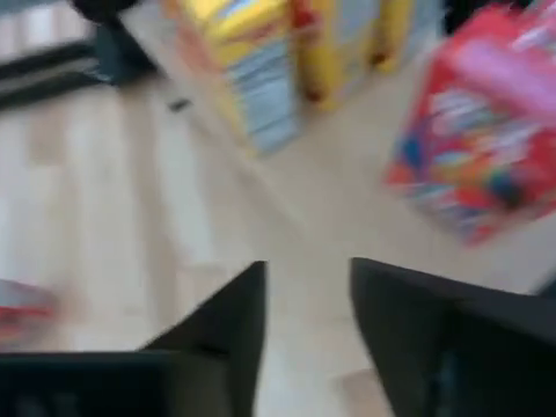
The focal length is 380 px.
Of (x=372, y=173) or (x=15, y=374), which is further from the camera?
(x=372, y=173)

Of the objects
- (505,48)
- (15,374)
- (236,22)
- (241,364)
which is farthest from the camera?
(236,22)

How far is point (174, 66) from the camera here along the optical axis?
33.4cm

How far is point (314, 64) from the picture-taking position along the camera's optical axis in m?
0.258

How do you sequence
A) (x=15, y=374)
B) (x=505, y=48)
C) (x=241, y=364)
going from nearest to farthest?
(x=15, y=374) < (x=241, y=364) < (x=505, y=48)

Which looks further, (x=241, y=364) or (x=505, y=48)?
(x=505, y=48)

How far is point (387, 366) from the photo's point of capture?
0.080 metres

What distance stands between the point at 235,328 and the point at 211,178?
38.6 centimetres

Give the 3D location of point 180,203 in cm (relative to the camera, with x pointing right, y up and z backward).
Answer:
(-11.5, 0.6, -43.9)

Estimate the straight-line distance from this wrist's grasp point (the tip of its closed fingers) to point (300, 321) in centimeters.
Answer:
31.2

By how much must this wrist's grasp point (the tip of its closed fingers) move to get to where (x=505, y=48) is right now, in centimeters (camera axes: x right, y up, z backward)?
(8.5, 8.6, -4.5)

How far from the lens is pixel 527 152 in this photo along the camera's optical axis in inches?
6.51

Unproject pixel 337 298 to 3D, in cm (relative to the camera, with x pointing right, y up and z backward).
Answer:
(6.5, -9.8, -41.1)

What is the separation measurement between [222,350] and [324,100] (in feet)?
0.812

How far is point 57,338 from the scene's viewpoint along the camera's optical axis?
0.407 metres

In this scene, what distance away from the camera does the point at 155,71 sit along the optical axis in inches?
20.30

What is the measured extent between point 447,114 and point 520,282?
15.1cm

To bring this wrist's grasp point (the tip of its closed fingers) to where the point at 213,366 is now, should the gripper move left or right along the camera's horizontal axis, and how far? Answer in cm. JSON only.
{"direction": "left", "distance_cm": 1.9}

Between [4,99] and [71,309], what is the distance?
0.316 metres

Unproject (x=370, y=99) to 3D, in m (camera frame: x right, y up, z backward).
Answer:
(0.073, 0.087, -0.300)

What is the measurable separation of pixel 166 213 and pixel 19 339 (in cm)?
20.5

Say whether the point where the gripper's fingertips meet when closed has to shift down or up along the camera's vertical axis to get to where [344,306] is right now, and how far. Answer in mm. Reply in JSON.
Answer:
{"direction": "down", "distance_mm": 86}

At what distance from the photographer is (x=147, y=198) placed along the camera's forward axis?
445 mm

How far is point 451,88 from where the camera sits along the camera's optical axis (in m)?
0.173

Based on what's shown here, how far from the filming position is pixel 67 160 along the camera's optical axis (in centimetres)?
47.5

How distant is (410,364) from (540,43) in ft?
0.499
